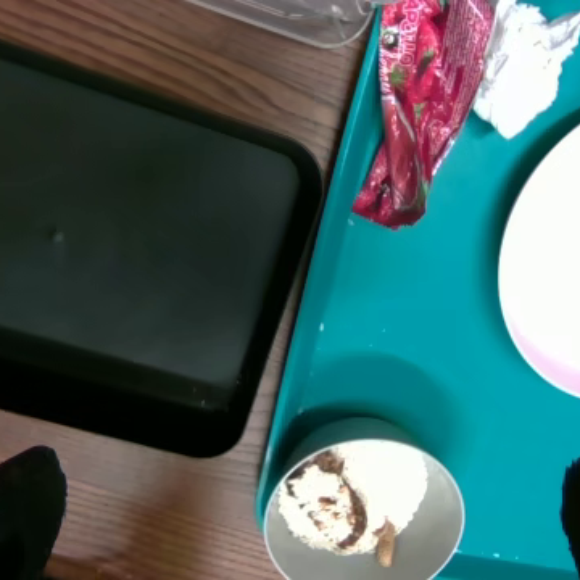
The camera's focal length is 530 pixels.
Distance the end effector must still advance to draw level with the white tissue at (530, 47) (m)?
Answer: about 0.204 m
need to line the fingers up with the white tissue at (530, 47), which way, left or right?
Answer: right
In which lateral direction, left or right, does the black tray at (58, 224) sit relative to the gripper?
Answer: left
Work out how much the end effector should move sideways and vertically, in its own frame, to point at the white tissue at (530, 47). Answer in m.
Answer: right: 0.103 m and up: 0.068 m
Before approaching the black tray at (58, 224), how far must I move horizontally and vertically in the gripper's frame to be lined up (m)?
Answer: left: 0.146 m and down: 0.024 m
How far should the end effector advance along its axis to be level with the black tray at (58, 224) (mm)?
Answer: about 211 mm
